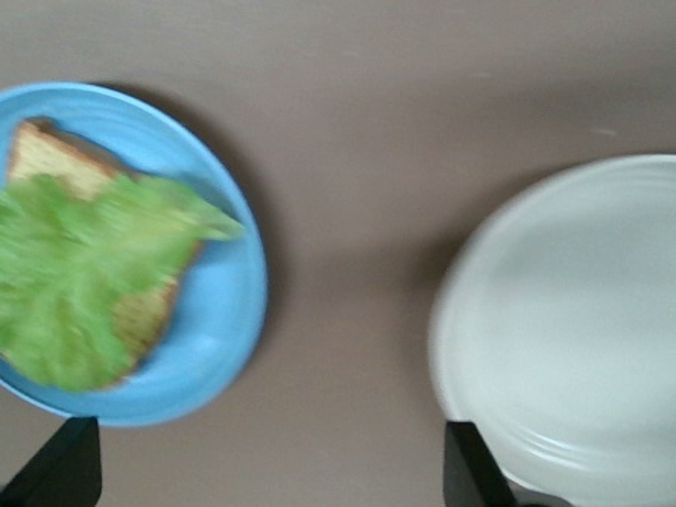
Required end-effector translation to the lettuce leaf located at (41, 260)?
The move is 12.8 centimeters to the left, 2.4 centimeters up and 14.0 centimeters forward.
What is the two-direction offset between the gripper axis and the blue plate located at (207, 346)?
The in-plane displacement from the gripper axis to the blue plate located at (207, 346) amounts to 5.0 centimeters to the left and 3.2 centimeters down.
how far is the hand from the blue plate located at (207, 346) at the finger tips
18.0 centimeters.
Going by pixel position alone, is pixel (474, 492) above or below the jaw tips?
Pixel (474, 492) appears below the jaw tips in the picture.
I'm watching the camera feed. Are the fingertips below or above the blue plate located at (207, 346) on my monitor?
The fingertips appear below the blue plate located at (207, 346) in the picture.
